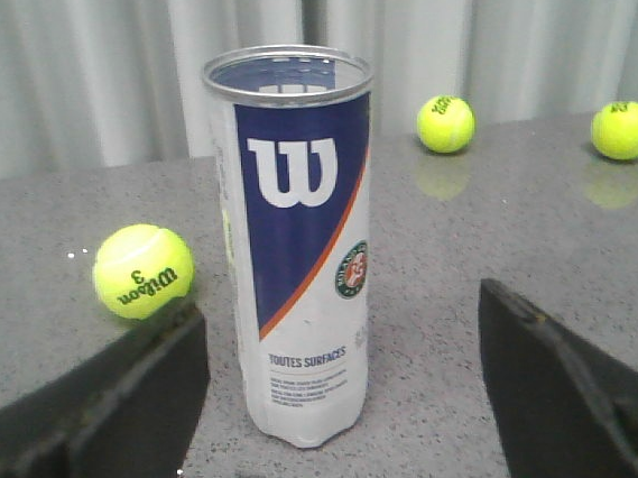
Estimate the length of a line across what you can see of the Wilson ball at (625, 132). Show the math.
Physical size ≈ 6.5 cm
Edge pixels: (625, 102), (625, 159)
Apparent size = 159 − 102 = 57 px
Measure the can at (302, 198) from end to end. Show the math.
Physical size ≈ 21.2 cm
Edge pixels: (283, 45), (332, 434)
Apparent size = √((332 − 283)² + (434 − 45)²) = 392 px
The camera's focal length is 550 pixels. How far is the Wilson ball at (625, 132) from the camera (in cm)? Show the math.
Distance = focal length × physical size ÷ apparent size = 550 × 6.5 ÷ 57 = 62.7 cm
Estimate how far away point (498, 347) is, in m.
0.10
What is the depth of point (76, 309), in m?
0.42
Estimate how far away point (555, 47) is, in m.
0.76
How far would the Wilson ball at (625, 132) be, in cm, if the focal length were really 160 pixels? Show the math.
Distance = focal length × physical size ÷ apparent size = 160 × 6.5 ÷ 57 = 18.2 cm
